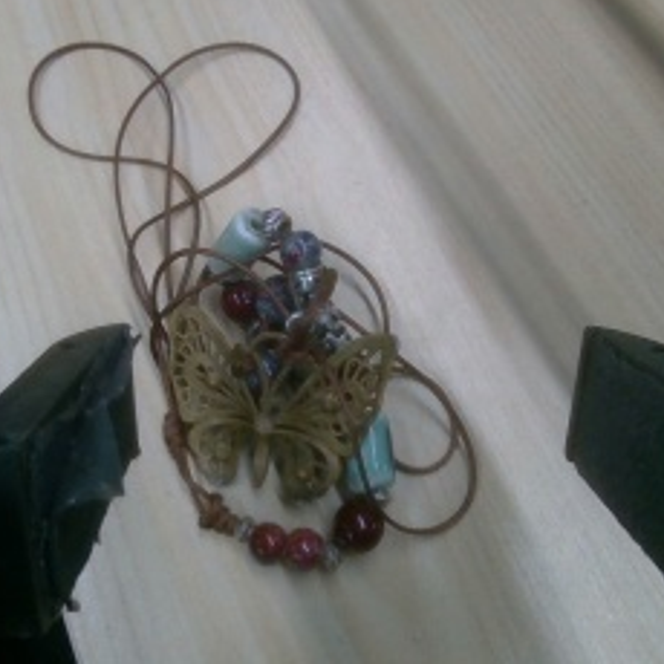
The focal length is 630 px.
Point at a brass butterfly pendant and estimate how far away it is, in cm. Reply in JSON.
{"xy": [295, 417], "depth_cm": 12.3}
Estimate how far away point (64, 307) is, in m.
0.143
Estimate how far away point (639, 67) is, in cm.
15.8
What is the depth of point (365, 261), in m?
0.144
